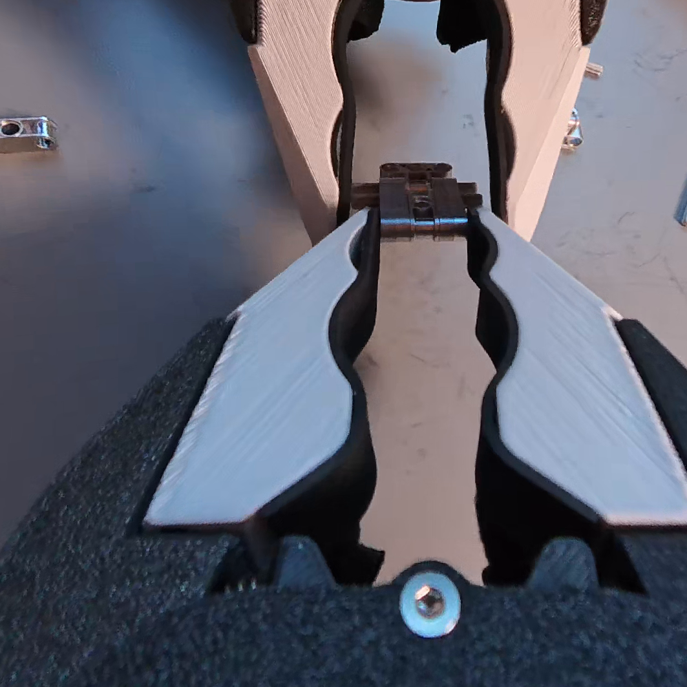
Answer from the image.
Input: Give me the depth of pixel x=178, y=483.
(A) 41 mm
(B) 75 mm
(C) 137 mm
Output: B
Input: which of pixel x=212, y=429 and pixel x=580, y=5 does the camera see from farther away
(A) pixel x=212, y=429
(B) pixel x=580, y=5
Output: B
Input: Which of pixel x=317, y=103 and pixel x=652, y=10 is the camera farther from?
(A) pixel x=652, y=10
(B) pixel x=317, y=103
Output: A
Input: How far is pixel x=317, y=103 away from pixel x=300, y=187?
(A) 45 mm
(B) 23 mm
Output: B
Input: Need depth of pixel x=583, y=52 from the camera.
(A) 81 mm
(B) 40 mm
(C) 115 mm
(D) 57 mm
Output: C
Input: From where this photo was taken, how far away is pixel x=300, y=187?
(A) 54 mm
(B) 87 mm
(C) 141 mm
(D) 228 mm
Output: C
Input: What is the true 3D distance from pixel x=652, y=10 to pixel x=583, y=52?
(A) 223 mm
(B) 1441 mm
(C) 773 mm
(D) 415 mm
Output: A
